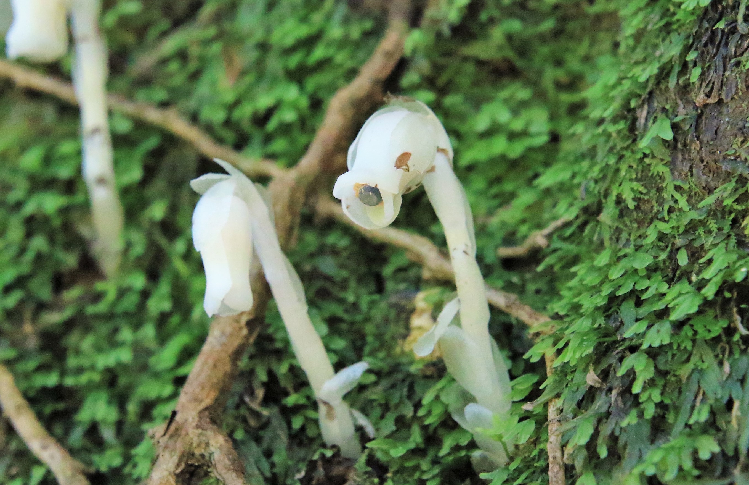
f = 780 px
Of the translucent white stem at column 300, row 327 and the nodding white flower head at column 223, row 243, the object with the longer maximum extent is the translucent white stem.
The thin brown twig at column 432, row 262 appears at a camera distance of 14 cm.
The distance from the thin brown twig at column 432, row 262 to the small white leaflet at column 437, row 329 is 3 cm.
